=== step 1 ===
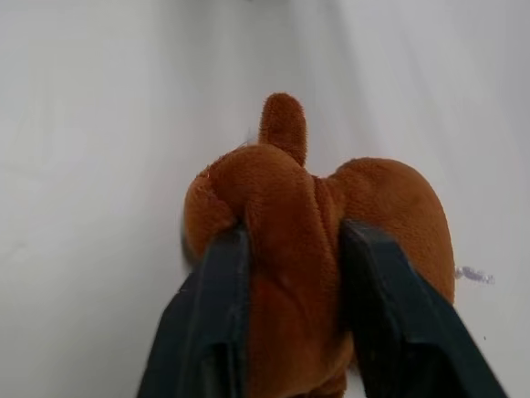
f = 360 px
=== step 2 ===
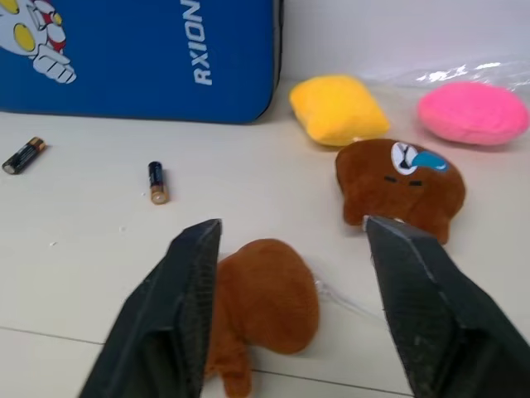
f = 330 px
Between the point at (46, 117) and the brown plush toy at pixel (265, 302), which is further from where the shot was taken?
point at (46, 117)
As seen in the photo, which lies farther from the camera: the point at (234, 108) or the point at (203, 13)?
point at (234, 108)
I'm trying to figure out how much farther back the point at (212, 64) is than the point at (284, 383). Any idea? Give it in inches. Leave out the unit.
6.6
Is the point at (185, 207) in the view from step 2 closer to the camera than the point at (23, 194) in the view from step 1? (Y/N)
N
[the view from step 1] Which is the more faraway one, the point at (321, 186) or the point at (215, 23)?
point at (215, 23)
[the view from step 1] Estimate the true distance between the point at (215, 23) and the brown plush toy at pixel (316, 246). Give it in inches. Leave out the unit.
5.5
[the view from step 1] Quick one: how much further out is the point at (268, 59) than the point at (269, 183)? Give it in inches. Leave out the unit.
3.6
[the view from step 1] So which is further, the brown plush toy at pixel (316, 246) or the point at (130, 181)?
point at (130, 181)
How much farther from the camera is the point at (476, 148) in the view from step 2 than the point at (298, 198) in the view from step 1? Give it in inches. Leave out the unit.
10.9
